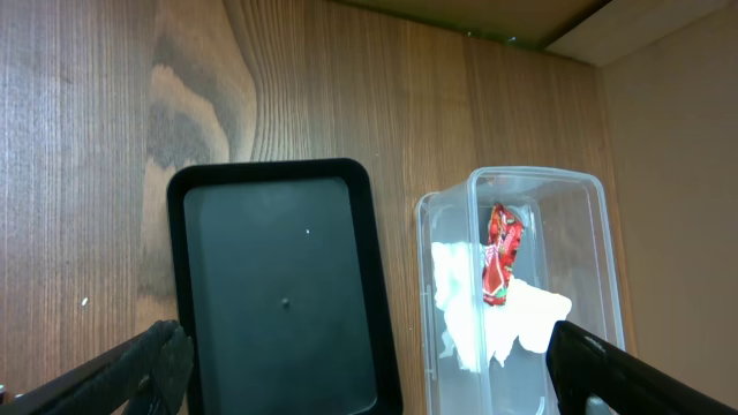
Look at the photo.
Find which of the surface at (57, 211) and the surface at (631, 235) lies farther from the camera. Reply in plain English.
Depth comparison of the surface at (57, 211) and the surface at (631, 235): the farther is the surface at (631, 235).
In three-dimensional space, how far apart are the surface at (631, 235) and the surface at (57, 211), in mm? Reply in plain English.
The real-world distance between the surface at (631, 235) and the surface at (57, 211) is approximately 703 mm.
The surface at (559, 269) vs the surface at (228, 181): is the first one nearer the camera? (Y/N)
N.
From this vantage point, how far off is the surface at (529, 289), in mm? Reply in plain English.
The depth of the surface at (529, 289) is 465 mm.
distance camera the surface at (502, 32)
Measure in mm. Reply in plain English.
The surface at (502, 32) appears at a camera distance of 528 mm.
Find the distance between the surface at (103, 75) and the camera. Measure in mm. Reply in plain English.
From the lens, the surface at (103, 75) is about 343 mm away.
